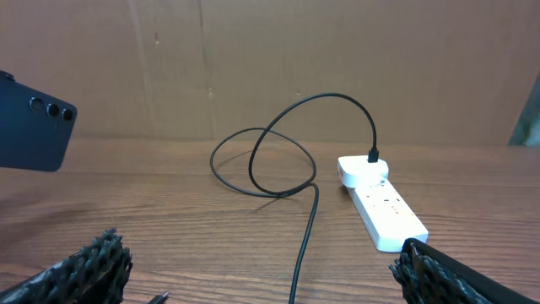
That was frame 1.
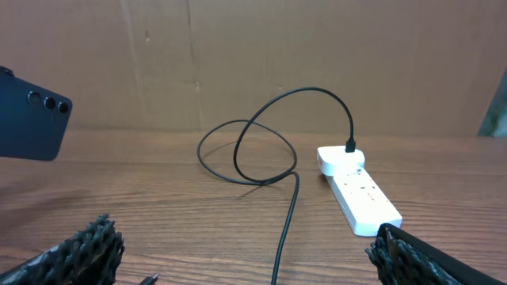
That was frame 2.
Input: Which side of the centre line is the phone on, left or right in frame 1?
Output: left
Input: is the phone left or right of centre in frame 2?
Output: left
